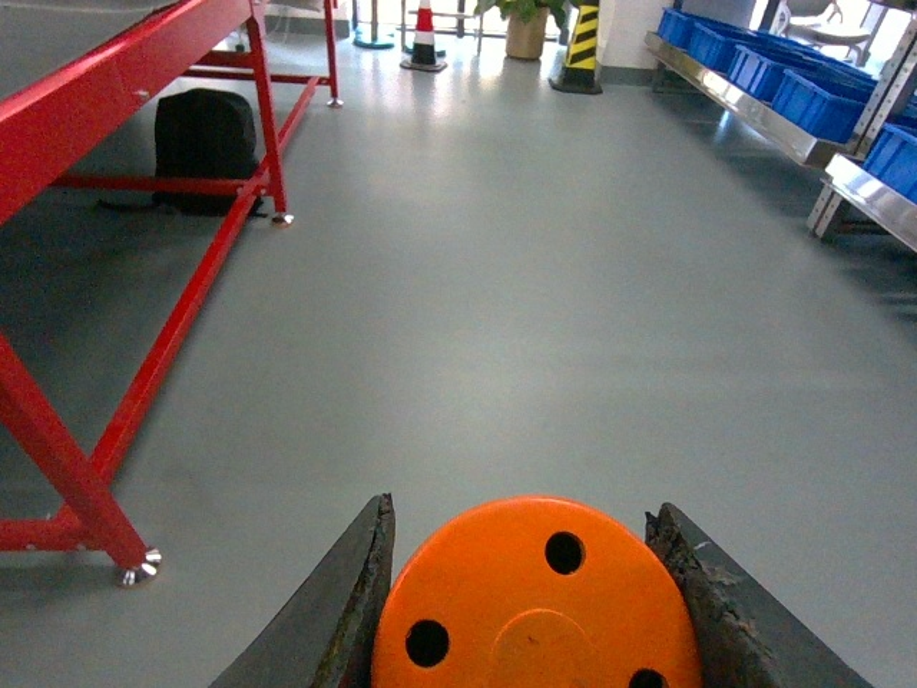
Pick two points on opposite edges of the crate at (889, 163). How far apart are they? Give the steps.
Physical size ~ 20.5 cm
Opposite edges: (889, 125), (889, 185)
Size in the image = 185 - 125 = 60 px
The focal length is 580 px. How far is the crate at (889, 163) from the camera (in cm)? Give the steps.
Distance from the camera = focal length * physical size / size in the image = 580 * 20.5 / 60 = 198.2 cm
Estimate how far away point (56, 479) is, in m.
0.858
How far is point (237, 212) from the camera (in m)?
1.901
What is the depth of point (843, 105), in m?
2.209
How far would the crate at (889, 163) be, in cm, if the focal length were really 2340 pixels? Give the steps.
Distance from the camera = focal length * physical size / size in the image = 2340 * 20.5 / 60 = 799.5 cm
